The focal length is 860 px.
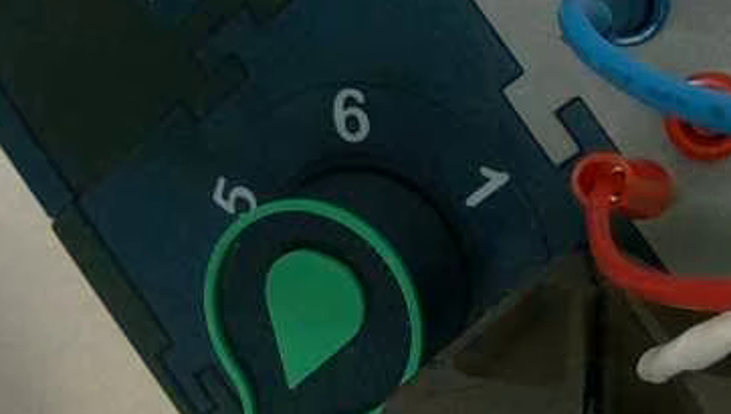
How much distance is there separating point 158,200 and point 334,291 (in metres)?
0.058

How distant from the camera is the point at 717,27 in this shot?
0.427 feet

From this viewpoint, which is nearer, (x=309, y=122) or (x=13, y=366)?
(x=309, y=122)

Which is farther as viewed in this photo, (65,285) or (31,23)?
(65,285)

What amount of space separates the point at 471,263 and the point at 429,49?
1.62 inches

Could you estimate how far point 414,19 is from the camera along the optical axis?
0.156m

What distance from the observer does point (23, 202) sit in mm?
330

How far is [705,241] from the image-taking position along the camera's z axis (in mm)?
141

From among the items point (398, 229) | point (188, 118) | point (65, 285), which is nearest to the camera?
point (398, 229)

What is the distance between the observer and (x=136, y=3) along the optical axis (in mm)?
185

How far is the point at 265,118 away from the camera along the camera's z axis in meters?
0.178

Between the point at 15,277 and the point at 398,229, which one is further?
the point at 15,277

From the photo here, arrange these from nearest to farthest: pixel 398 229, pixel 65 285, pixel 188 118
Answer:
1. pixel 398 229
2. pixel 188 118
3. pixel 65 285

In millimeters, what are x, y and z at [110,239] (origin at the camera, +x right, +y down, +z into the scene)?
(-54, 6, 205)

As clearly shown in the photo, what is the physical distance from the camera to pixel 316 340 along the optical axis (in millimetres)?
160

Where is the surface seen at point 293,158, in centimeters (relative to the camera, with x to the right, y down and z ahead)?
(-1.3, -1.0, 17.7)

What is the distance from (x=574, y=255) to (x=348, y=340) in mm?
46

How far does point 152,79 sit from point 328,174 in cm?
4.5

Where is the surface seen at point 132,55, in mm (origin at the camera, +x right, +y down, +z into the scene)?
(-47, -32, 189)

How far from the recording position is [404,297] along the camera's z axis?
149mm

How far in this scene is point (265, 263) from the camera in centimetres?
16.2

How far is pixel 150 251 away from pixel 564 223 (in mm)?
94
